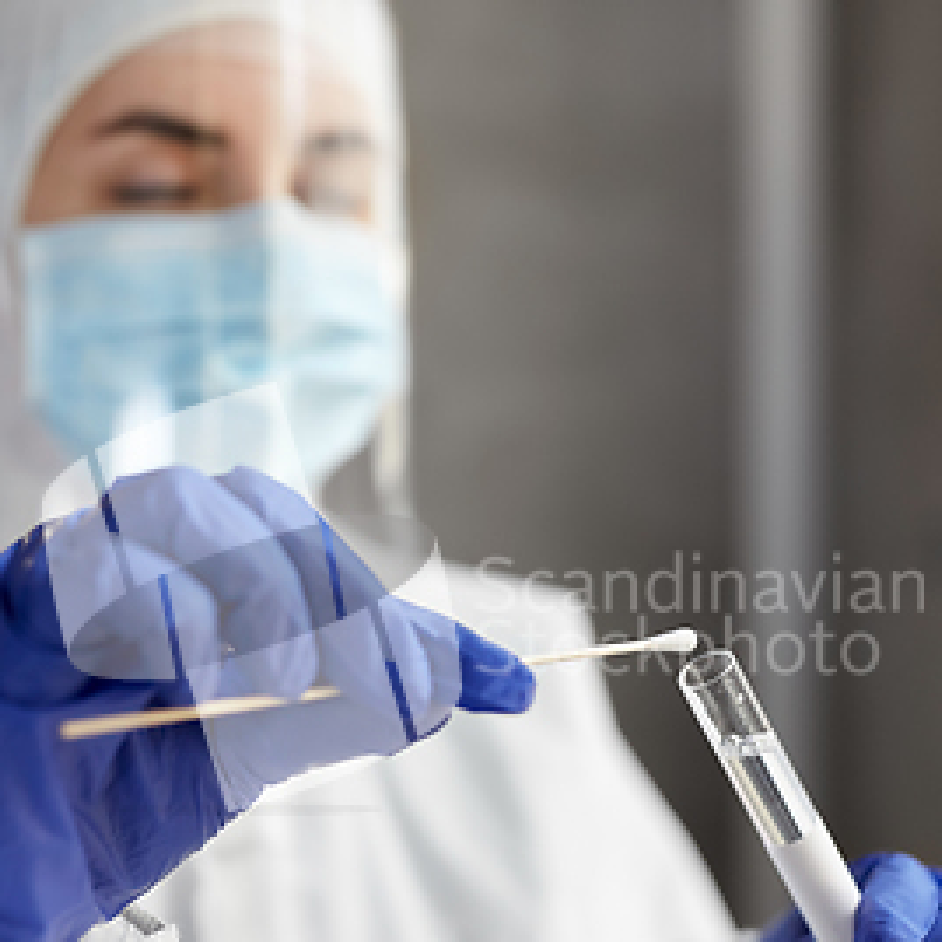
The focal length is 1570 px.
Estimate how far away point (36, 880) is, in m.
0.359
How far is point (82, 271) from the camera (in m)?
0.506
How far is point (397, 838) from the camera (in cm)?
64.1
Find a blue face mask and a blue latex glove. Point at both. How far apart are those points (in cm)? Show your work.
Blue face mask: at (211, 327), depth ≈ 48.8 cm
Blue latex glove: at (159, 646), depth ≈ 34.4 cm
Difference across the image ≈ 9.4 cm
Depth difference = 48.8 − 34.4 = 14.4 cm
Distance = √(difference across the image² + depth difference²) = √(9.4² + 14.4²) = 17.2 cm
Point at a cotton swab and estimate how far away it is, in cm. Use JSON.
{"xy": [327, 691], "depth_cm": 35.6}
